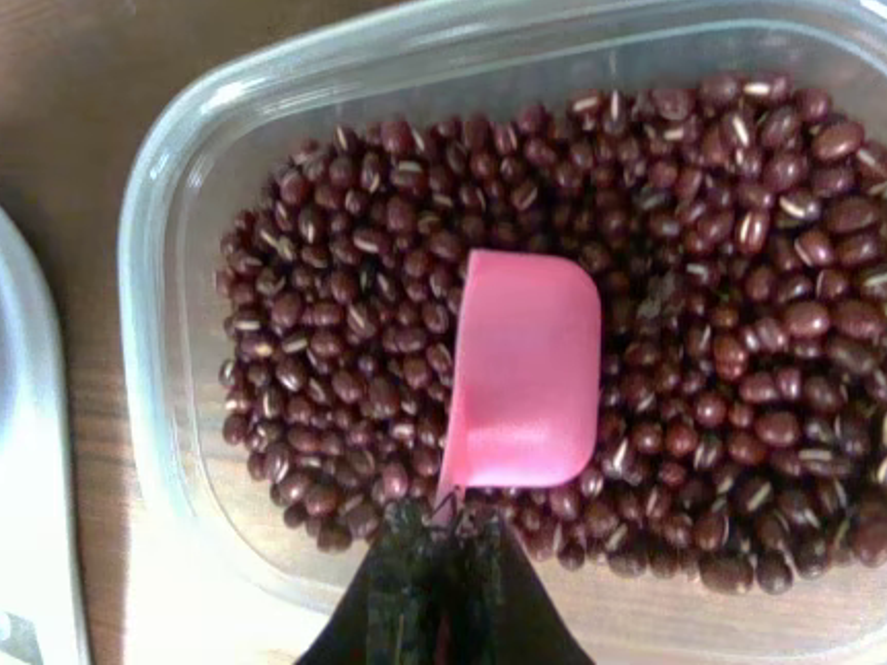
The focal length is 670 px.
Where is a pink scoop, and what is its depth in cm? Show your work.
Pixel: (521, 427)
Edge pixels: (456, 372), (597, 388)
Size in the image = √((597 − 456)² + (388 − 372)²) = 142 px
Physical size ≈ 2.7 cm
Depth = focal length × physical size / size in the image = 670 × 2.7 / 142 = 12.7 cm
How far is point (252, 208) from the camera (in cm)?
15.6
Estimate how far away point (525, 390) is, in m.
0.12
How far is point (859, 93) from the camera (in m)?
0.10
